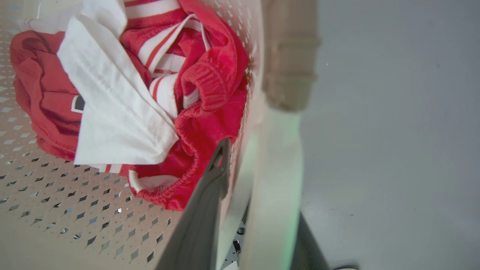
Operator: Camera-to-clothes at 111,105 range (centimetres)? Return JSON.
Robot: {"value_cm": 13.5}
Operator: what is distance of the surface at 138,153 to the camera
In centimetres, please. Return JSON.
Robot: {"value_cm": 14.2}
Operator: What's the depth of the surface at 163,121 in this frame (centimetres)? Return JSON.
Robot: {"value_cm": 14.2}
